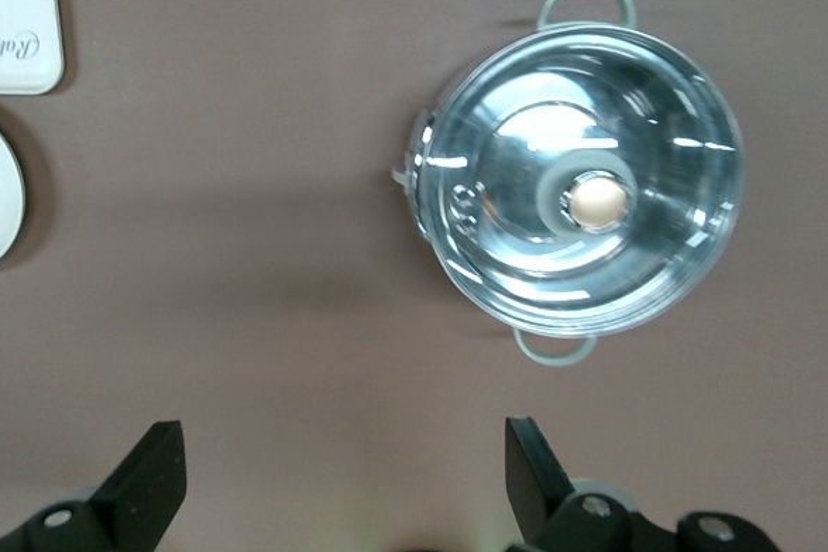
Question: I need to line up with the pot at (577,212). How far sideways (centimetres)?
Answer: Right: 14.7 centimetres.

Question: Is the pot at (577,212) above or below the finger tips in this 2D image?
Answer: Above.

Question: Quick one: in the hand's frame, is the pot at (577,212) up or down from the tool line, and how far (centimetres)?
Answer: Up: 4.7 centimetres.

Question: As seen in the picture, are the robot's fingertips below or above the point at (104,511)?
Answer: Above.

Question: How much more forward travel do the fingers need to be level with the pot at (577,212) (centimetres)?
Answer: 21.6 centimetres.

